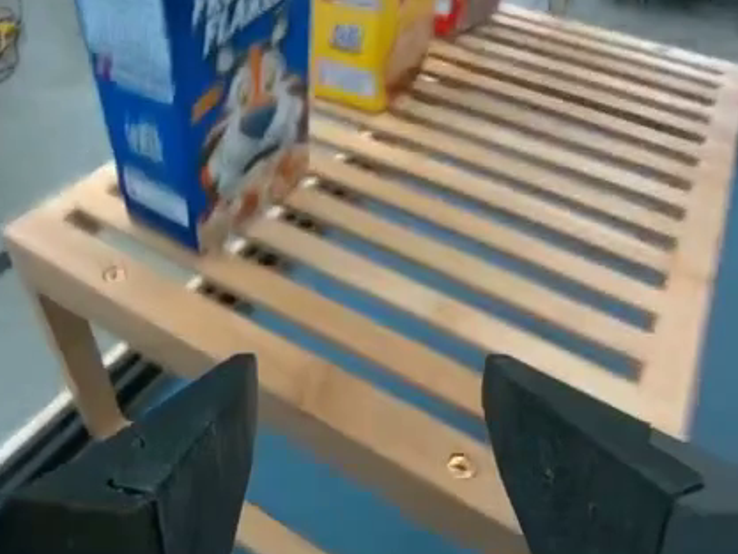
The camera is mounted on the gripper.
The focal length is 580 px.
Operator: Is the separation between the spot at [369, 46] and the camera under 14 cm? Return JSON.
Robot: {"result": false}
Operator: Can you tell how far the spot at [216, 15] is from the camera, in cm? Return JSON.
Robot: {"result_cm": 16.8}
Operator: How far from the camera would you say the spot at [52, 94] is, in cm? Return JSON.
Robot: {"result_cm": 226.4}
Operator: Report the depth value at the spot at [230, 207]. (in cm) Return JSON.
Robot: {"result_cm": 21.5}
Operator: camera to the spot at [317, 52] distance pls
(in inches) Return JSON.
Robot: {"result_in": 11.8}
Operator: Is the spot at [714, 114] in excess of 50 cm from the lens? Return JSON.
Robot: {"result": false}
